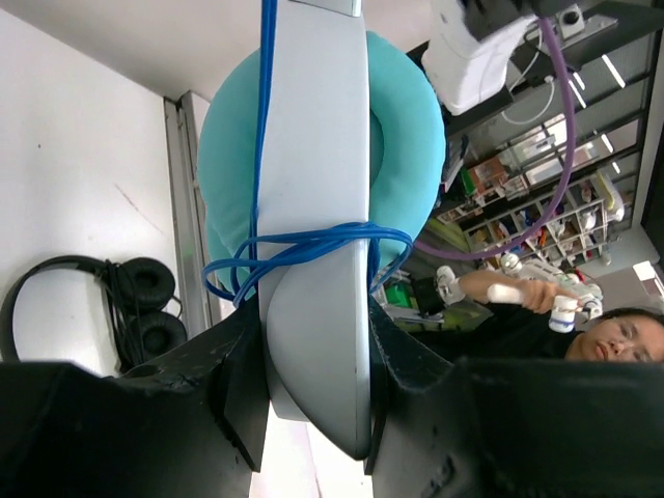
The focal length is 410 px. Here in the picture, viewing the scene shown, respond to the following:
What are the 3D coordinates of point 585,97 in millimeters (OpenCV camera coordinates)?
(2394, -1471, 3807)

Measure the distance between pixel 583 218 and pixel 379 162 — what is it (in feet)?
18.152

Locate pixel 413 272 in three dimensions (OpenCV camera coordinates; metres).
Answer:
(0.254, 0.061, 1.277)

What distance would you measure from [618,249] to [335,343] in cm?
569.4

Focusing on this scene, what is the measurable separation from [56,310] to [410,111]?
0.442 metres

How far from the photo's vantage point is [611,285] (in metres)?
4.083

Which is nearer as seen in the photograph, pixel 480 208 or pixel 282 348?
pixel 282 348

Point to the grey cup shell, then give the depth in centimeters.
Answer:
[316,354], 10.3 centimeters

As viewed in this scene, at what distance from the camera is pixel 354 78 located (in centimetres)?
11.1

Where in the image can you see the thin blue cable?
[302,250]

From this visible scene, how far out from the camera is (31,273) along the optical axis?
15.64 inches

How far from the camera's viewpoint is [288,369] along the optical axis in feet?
0.345

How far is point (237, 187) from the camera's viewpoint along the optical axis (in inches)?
4.70

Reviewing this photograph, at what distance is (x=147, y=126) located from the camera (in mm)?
642

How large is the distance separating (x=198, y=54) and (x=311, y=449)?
678 mm

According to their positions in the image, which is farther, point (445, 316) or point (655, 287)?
point (655, 287)

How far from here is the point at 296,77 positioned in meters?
0.111

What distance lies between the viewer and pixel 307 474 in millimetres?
605

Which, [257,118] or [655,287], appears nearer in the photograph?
[257,118]
